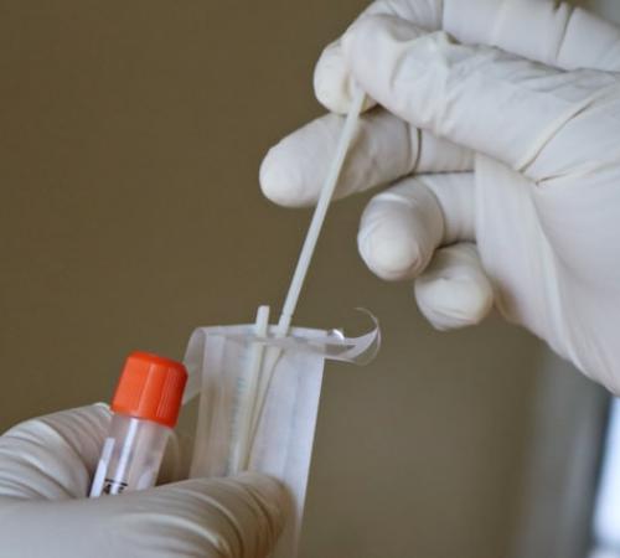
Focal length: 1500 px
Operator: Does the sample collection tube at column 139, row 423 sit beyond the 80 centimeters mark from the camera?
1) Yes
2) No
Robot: 2)
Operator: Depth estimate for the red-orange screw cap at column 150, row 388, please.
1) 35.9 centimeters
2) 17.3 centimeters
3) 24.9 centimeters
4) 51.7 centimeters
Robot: 1)
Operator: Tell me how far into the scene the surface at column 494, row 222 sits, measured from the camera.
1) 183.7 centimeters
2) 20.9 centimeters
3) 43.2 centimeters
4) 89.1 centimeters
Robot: 3)
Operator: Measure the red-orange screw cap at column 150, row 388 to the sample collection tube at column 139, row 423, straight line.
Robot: 1.3 centimeters
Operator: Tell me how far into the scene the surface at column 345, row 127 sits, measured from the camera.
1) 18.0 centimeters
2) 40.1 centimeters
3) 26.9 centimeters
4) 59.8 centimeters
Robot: 2)
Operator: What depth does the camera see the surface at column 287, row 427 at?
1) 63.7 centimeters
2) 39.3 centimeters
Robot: 2)
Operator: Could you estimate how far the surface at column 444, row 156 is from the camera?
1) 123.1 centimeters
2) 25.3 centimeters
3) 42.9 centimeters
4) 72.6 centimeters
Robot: 3)
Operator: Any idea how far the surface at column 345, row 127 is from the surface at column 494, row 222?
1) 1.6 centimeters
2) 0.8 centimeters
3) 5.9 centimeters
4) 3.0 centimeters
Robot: 3)
